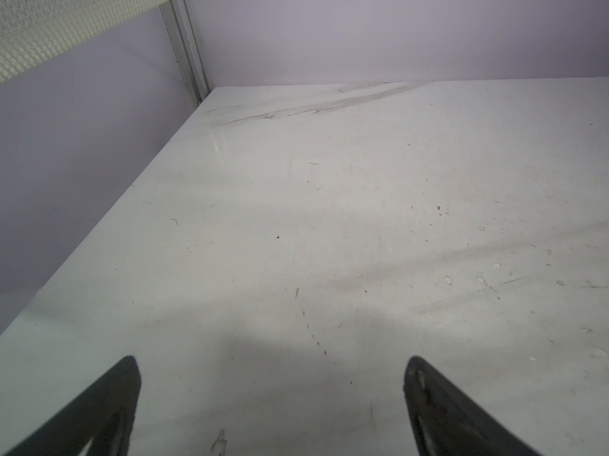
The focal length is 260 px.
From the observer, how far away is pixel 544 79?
340mm

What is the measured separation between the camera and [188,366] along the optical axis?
151 mm

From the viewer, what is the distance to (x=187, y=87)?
413 millimetres

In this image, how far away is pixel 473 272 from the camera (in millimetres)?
184

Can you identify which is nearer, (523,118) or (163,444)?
(163,444)

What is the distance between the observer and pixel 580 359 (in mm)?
151

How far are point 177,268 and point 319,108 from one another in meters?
0.253

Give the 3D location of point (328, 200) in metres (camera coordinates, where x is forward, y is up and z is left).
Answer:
(0.232, 0.023, -0.019)

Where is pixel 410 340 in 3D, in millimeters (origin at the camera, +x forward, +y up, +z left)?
(158, -60, -59)

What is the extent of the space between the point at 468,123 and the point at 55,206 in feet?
1.399

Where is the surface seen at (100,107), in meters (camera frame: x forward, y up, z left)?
(0.273, 0.129, 0.234)

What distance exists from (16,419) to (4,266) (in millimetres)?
132

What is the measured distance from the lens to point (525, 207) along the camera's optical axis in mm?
216

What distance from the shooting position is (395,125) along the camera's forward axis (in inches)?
11.82

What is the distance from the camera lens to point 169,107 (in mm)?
377

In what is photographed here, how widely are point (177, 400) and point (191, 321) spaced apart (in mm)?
42

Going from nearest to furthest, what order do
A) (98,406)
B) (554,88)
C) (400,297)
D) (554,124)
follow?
(98,406)
(400,297)
(554,124)
(554,88)

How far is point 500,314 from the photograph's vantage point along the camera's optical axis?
166mm

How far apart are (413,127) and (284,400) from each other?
273mm

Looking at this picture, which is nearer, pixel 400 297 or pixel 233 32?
pixel 400 297

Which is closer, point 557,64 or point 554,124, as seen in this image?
point 554,124

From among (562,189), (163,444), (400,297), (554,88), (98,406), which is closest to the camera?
(98,406)

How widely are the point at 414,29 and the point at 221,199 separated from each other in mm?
326
